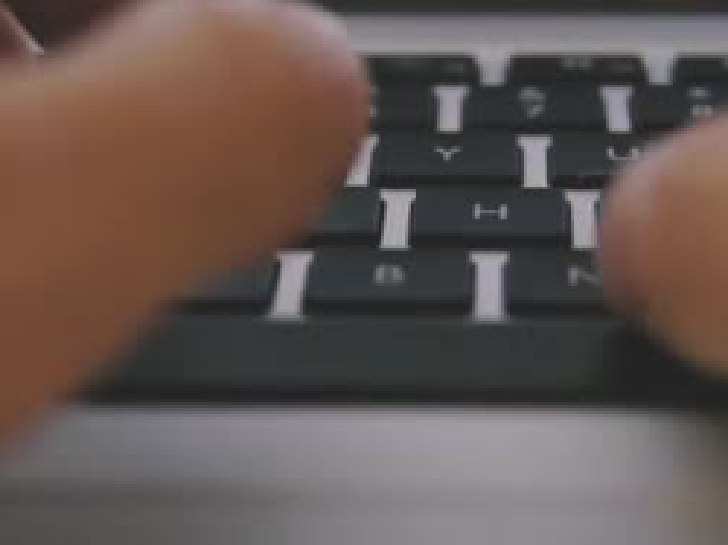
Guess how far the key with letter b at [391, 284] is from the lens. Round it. approx. 27 cm
